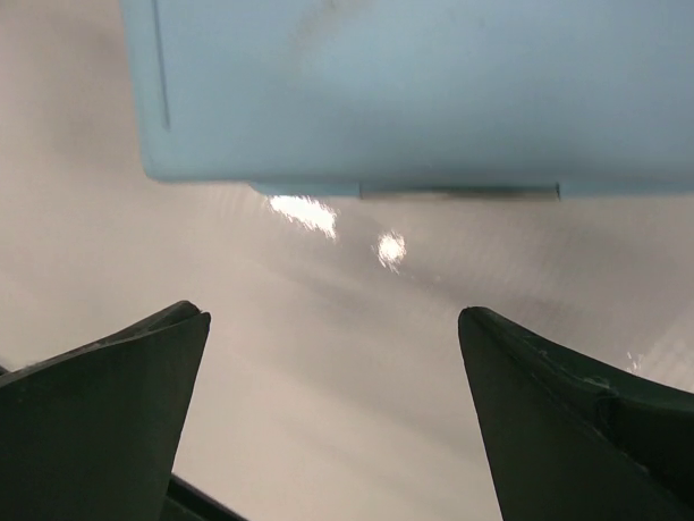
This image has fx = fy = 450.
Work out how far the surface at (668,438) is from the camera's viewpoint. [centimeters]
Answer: 6.0
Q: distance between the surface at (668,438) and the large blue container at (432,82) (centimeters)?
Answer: 8.7
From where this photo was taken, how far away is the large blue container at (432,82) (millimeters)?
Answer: 110
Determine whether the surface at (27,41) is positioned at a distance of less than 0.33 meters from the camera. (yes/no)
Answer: Yes.
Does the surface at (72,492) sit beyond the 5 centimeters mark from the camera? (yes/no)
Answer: Yes.
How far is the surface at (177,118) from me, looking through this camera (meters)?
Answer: 0.130
